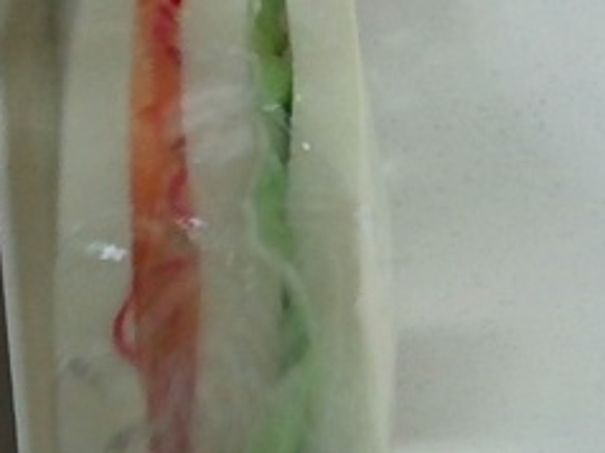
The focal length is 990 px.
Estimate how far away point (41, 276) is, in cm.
21.3
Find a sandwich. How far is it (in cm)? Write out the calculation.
Position in the image: (227, 278)
Endpoints: (54, 324), (392, 324)
Size in pixels = 392 - 54 = 338 px
Physical size ≈ 4.5 cm
Distance = focal length × physical size / size in pixels = 990 × 4.5 / 338 = 13.2 cm
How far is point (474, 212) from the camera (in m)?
0.218
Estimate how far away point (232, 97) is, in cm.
14.1
